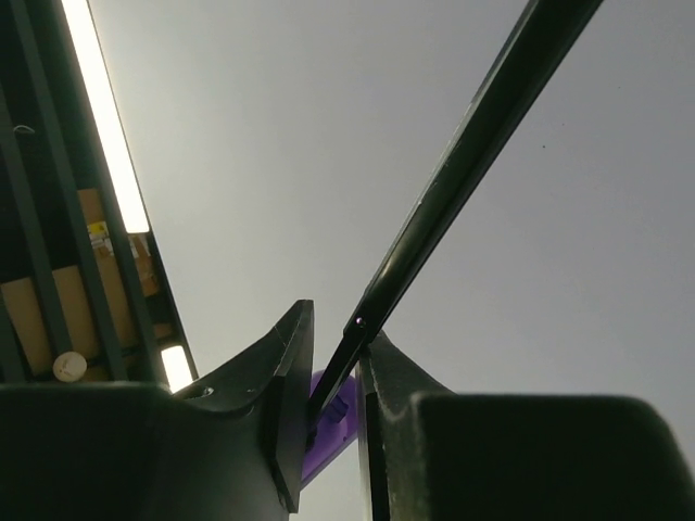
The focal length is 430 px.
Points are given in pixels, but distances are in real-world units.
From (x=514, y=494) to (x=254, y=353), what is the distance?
77mm

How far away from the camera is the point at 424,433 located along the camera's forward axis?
32 millimetres

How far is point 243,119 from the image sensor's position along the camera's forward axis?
0.594 meters

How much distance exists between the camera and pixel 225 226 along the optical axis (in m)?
0.677

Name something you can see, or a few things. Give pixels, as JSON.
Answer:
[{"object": "shaft", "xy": [467, 163]}, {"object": "brown box", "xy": [38, 315]}]

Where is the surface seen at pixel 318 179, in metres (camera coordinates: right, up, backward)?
(-0.040, 0.109, -0.541)

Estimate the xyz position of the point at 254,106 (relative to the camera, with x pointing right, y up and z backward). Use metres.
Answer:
(-0.130, 0.216, -0.576)

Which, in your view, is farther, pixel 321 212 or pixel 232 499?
pixel 321 212

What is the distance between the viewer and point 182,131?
0.681 meters

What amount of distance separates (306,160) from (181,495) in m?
0.530

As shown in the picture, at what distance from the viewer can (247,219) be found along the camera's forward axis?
64.3 centimetres

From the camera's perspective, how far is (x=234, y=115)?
60.3cm

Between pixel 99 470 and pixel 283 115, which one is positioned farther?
pixel 283 115

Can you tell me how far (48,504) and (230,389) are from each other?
0.048 meters

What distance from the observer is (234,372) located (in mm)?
87

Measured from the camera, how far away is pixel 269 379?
8.3 cm
